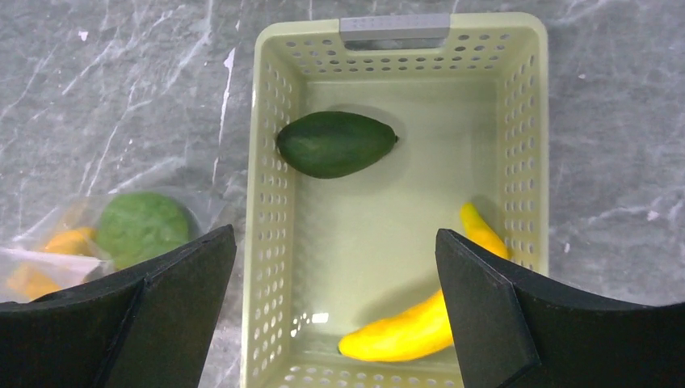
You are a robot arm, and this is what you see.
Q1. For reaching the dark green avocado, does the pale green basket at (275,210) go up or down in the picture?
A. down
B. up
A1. B

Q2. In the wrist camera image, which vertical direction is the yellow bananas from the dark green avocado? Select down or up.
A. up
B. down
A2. B

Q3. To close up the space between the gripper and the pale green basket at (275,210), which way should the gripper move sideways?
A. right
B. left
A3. B

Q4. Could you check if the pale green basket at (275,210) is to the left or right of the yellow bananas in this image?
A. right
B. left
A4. B

